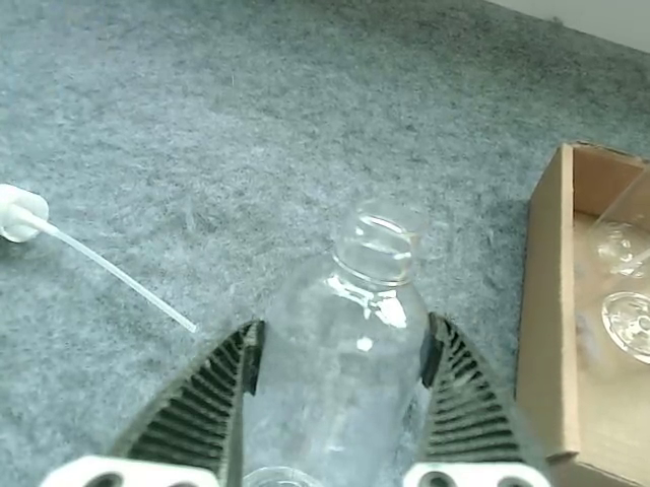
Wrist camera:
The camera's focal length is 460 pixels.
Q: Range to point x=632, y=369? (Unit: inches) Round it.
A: 8
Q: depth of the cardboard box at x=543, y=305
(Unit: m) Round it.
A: 0.19
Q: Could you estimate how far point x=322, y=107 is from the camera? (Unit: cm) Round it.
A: 29
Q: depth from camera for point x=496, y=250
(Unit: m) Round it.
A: 0.24
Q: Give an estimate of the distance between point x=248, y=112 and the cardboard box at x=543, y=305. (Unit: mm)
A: 196
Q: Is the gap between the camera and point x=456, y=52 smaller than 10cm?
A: nope
